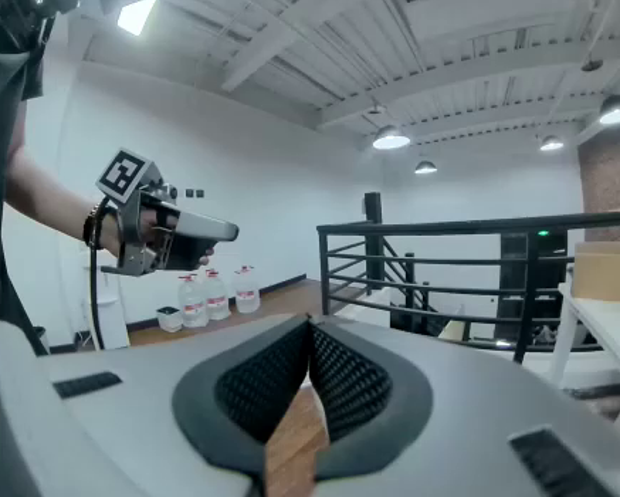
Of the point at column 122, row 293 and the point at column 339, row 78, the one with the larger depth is the point at column 339, row 78.
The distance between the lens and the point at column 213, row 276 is 2.26 meters.
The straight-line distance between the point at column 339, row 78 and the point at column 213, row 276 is 3.10 meters.
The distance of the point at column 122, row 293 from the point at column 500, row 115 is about 6.38 meters.
